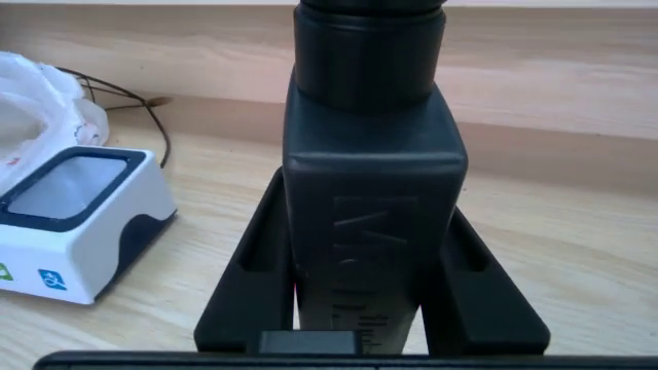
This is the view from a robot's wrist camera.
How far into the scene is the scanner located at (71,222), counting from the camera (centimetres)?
23.5 cm.
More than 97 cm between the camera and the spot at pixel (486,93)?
Nope.
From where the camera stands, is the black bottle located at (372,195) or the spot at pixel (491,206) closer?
The black bottle located at (372,195).
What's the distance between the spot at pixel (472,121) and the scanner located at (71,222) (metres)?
0.461 m.
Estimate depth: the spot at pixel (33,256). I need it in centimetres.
23.2 cm.
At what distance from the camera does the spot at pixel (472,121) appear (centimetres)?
46.8 cm.
